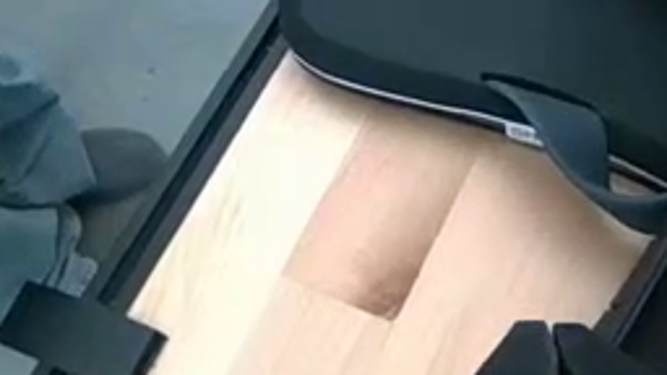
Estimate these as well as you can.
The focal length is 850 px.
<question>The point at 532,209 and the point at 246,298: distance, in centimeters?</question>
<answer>about 11.1 centimeters</answer>
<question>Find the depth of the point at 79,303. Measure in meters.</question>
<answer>about 0.323 meters</answer>
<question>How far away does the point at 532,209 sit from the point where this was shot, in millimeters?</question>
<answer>about 307 millimeters</answer>
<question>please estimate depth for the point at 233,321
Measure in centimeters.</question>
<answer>about 31.4 centimeters</answer>
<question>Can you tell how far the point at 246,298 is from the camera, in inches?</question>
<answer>about 12.5 inches</answer>
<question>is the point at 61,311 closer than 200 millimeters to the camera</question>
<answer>no</answer>
